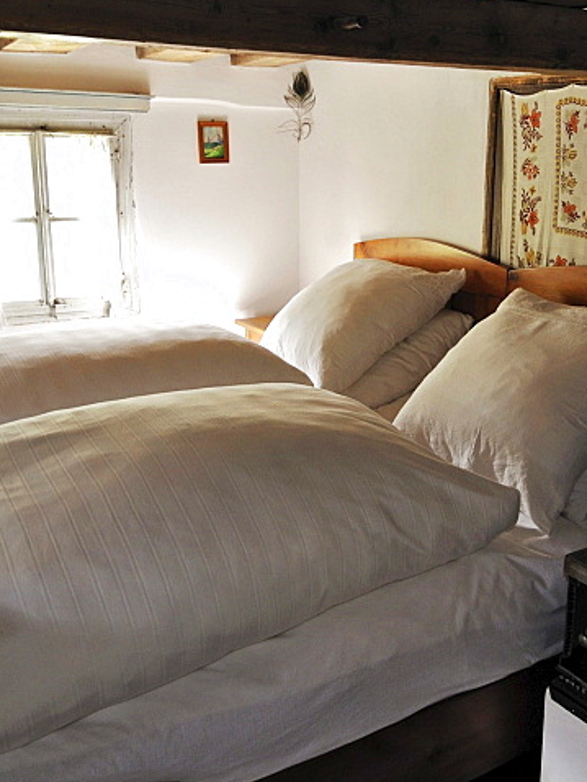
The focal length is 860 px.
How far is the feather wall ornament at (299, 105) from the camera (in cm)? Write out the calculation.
Edges: (294, 73), (309, 136)
Physical size: about 29.6 cm
Size in pixels = sqrt((309 - 294)^2 + (136 - 73)^2) = 65 px
Depth = focal length * physical size / size in pixels = 860 * 29.6 / 65 = 391.6 cm
